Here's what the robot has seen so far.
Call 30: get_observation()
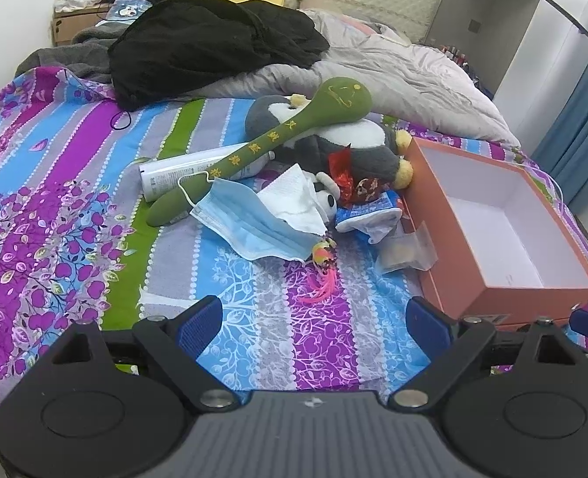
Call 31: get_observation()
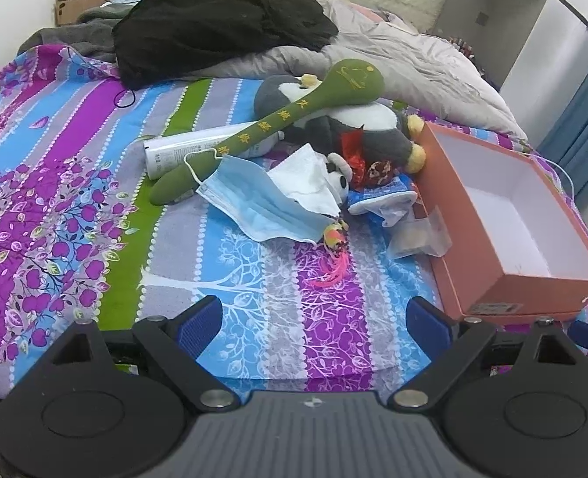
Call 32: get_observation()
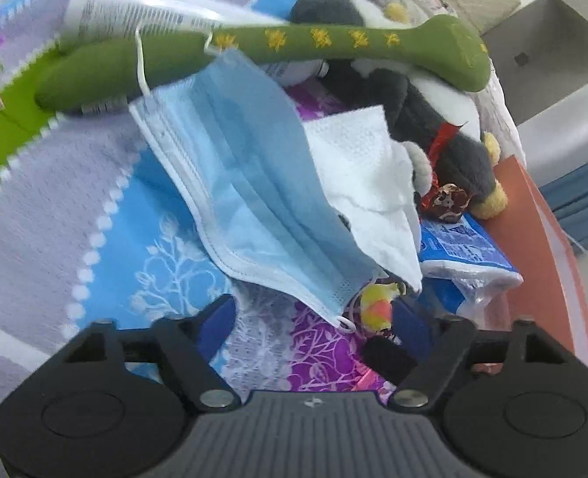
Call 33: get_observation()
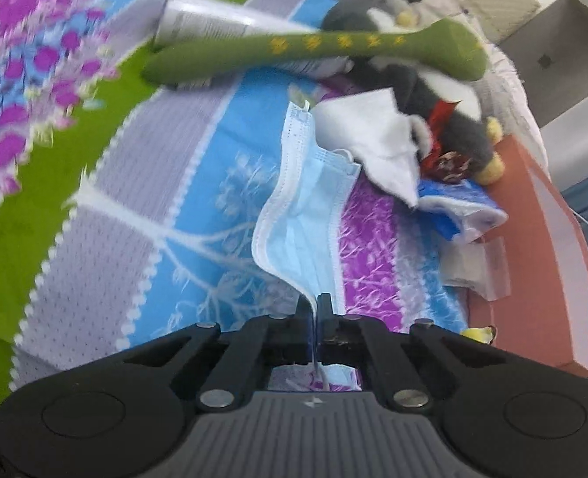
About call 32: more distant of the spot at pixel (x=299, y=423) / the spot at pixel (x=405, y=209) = spot at pixel (x=405, y=209)
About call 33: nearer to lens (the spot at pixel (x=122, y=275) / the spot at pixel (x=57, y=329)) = spot at pixel (x=57, y=329)
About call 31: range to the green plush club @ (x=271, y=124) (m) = 0.48
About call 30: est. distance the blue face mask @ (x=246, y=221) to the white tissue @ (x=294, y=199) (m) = 0.08
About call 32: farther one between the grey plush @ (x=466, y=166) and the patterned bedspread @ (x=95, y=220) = grey plush
